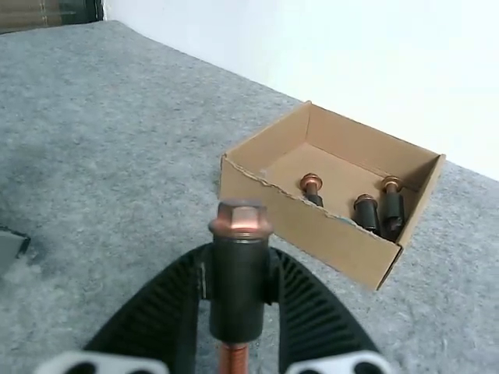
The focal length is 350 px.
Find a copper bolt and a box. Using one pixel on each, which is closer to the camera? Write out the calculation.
Copper bolt: at (232, 354), depth ≈ 11.9 cm
Box: at (316, 140), depth ≈ 40.1 cm
Compare the depths: 11.9 < 40.1
Closer: copper bolt
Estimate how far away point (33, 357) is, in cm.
19.0
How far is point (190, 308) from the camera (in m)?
0.095
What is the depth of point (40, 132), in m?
0.360
